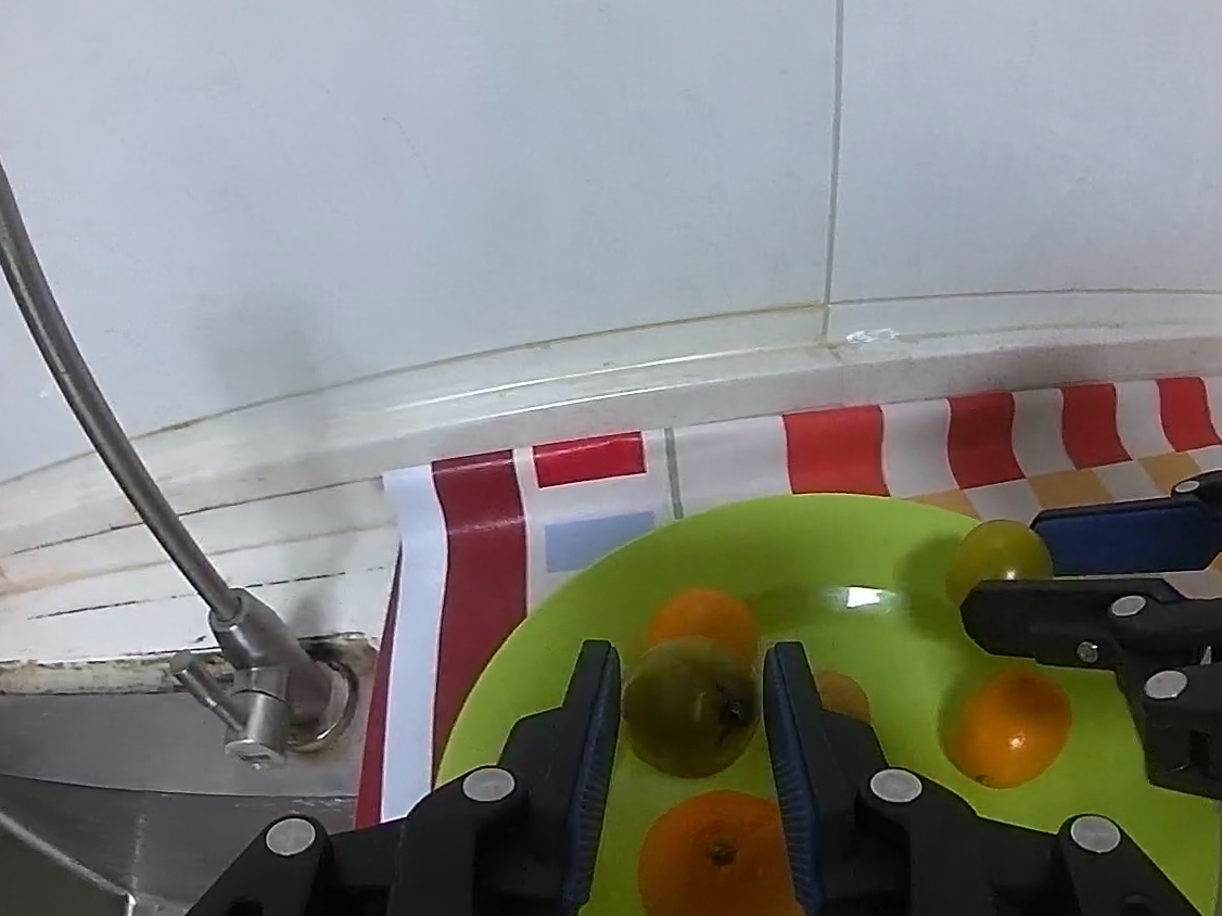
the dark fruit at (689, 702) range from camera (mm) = 116
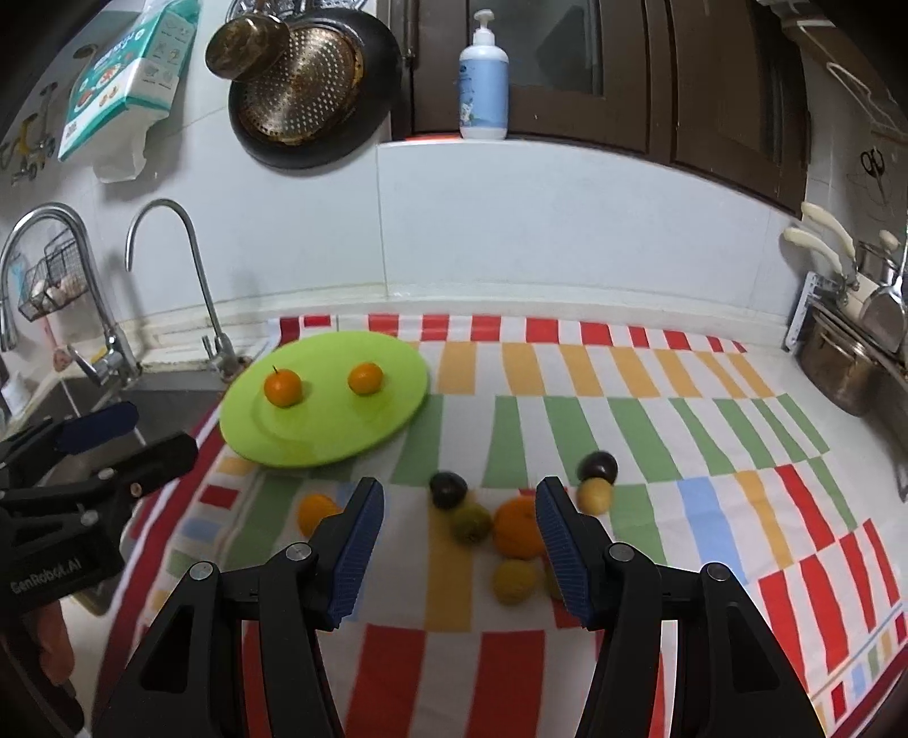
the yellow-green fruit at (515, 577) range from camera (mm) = 176
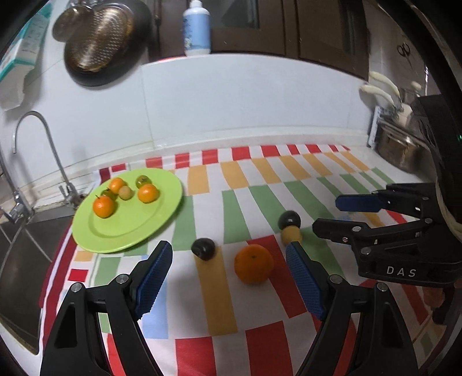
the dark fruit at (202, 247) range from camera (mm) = 191
